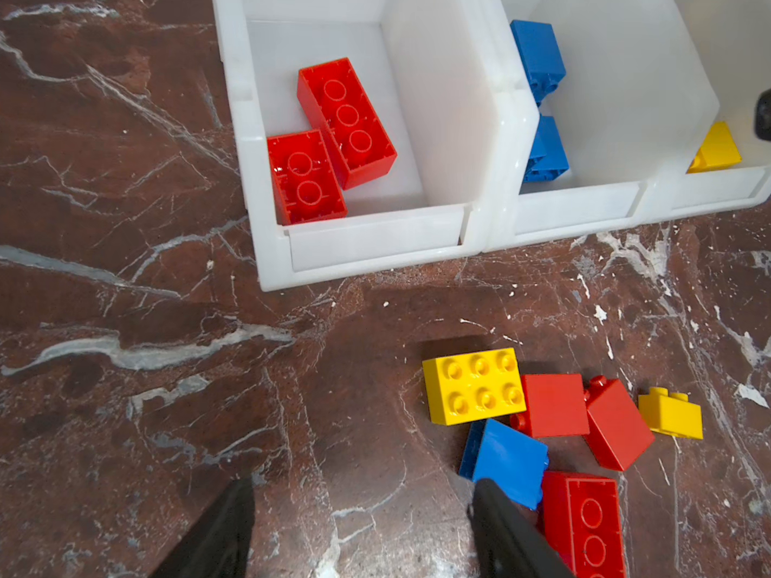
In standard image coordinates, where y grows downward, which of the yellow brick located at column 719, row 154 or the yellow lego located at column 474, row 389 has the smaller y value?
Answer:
the yellow brick
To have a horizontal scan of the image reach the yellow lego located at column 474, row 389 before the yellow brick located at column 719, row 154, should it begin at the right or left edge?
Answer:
left
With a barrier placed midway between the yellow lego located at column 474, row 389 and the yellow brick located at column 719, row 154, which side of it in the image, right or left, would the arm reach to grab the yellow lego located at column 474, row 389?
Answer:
left
